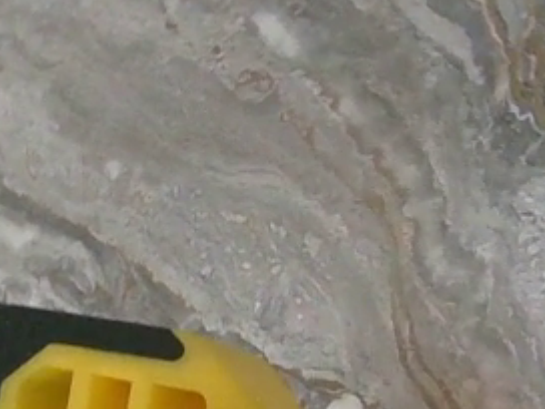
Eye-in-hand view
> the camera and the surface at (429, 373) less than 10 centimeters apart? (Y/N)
N
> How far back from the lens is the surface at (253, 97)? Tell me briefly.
That's 38 centimeters.
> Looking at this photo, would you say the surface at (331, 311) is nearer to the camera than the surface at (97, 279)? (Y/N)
Y
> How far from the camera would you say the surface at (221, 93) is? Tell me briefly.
The camera is 39 centimeters from the surface at (221, 93).
